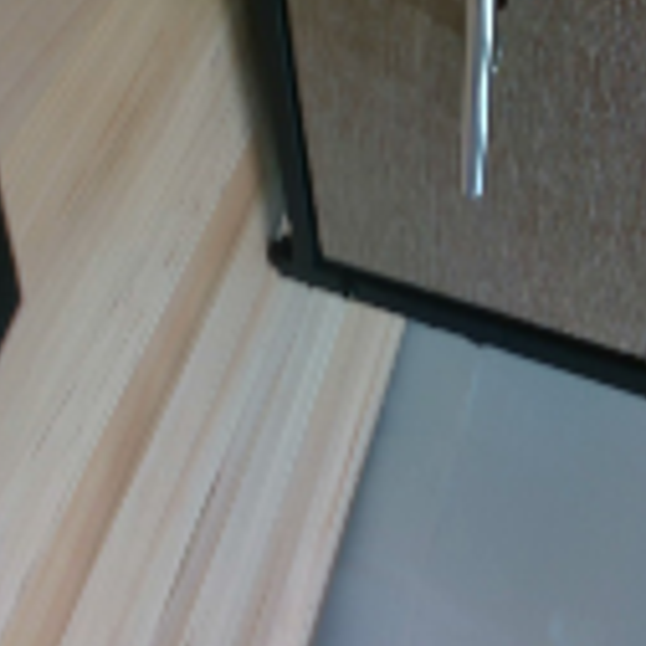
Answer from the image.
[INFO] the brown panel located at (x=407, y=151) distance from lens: 34.1cm
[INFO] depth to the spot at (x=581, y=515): 70.8cm
